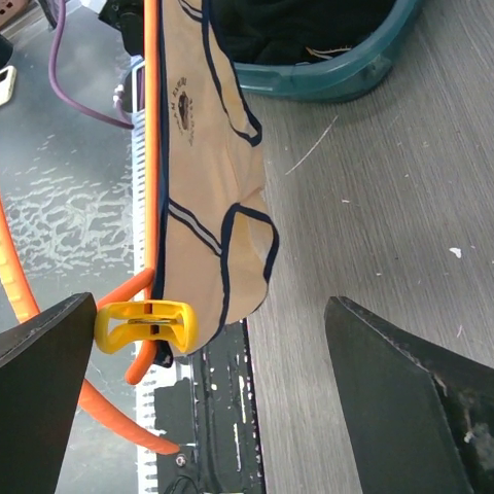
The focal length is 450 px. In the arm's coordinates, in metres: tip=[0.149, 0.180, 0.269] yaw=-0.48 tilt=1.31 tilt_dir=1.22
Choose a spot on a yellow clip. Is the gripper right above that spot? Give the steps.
Yellow clip: pixel (162, 319)
Going straight down, the gripper lands at: (350, 388)
Error right in the image ≈ -0.010 m
Error up in the image ≈ -0.006 m (measured parallel to the ground, though from here the point appears above the landing spot)
Image right, in the arm's axes = (cos(yaw), sin(yaw)) = (cos(-0.48), sin(-0.48)) = (0.887, -0.462)
Image up, in the arm's axes = (-sin(yaw), cos(yaw)) = (0.462, 0.887)
Move = error right × image right + error up × image up = -0.010 × (0.887, -0.462) + (-0.006) × (0.462, 0.887) = (-0.012, -0.001) m
Target = tip + move = (0.149, 0.180) + (-0.012, -0.001) = (0.137, 0.179) m
Distance to move = √((-0.012)² + (-0.001)²) = 0.012 m
Lined up (within 0.02 m)? 0.012 < 0.02, so yes
